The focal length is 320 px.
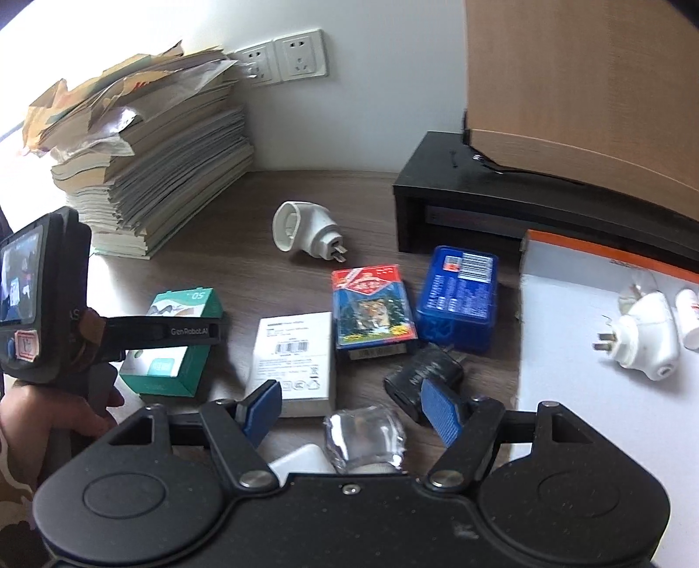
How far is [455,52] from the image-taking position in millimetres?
324

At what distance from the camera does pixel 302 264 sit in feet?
1.112

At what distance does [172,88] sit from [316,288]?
350mm

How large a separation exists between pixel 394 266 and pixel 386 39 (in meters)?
0.344

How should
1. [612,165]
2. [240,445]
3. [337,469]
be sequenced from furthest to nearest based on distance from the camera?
[612,165] > [337,469] > [240,445]

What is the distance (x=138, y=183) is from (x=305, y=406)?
0.378m

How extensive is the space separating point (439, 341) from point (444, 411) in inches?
5.62

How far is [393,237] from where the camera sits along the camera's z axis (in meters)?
0.355

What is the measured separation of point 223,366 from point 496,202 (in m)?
0.273

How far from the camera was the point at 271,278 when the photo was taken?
33.1 centimetres

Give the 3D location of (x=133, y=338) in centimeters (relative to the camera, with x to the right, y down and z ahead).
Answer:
(-12.5, 1.9, 15.6)

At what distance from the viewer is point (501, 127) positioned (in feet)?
0.869

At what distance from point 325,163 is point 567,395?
0.500 metres

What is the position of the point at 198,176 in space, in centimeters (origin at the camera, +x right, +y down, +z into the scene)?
(-24.3, -20.6, 44.9)

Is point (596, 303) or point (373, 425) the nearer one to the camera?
point (373, 425)

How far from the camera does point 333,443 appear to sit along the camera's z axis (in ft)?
0.574

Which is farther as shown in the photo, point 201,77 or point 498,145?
point 201,77

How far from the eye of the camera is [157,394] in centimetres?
24.0

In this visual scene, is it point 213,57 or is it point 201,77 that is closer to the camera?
point 201,77

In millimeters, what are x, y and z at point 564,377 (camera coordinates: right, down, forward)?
(160, 53, 203)

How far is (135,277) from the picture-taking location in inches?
14.95

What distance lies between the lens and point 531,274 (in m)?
0.279

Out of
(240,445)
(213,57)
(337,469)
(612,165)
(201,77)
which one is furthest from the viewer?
(213,57)
